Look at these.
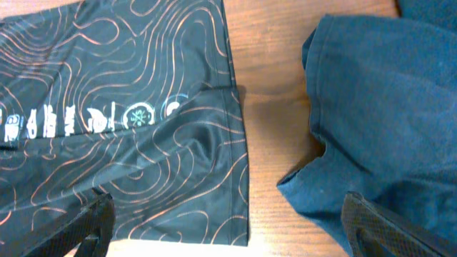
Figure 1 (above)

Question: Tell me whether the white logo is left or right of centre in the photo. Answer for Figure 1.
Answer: left

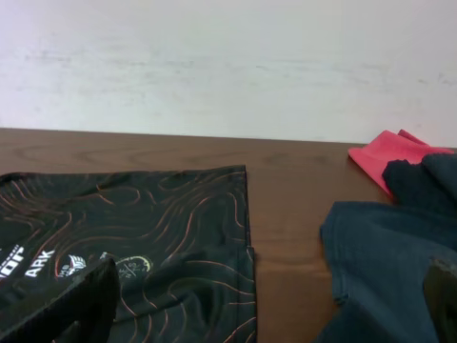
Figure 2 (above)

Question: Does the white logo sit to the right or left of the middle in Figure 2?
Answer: left

